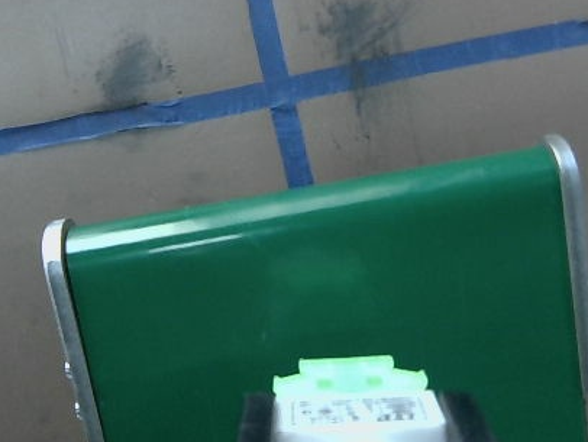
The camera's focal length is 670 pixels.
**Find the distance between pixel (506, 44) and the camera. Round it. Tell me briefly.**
26 centimeters or so.

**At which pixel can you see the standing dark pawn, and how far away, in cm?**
I can't spot any standing dark pawn.

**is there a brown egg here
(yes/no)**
No.

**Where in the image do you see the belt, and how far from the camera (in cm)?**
(329, 277), 20 centimeters

